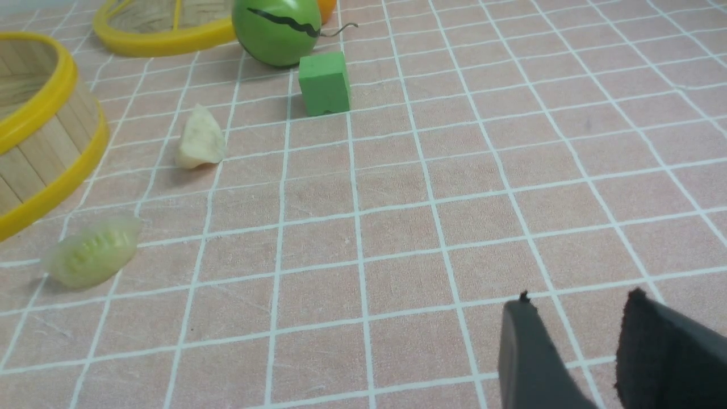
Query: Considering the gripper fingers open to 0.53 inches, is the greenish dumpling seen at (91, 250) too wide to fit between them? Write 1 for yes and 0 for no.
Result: 1
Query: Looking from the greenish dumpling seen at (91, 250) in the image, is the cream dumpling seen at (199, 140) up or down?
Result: up
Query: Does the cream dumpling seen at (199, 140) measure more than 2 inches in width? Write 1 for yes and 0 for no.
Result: 0
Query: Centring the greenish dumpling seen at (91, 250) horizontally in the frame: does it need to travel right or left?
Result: right
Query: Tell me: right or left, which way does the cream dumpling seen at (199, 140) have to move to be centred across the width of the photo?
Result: right
